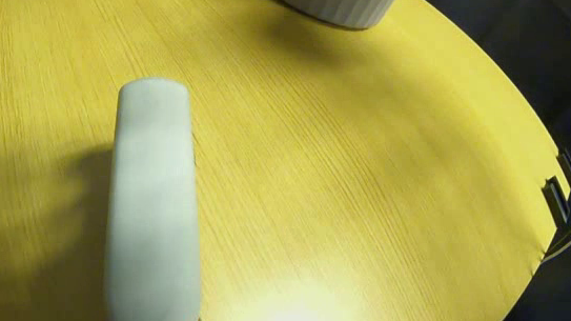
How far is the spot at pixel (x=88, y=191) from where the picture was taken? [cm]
The depth is 19.7 centimeters.
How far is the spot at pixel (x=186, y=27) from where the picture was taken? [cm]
The depth is 31.4 centimeters.
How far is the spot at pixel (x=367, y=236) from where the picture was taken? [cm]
The depth is 26.1 centimeters.
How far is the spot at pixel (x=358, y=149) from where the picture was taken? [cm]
The depth is 30.2 centimeters.
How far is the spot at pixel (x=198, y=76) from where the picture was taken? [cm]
The depth is 28.2 centimeters.
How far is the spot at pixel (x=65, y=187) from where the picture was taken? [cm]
The depth is 19.1 centimeters.
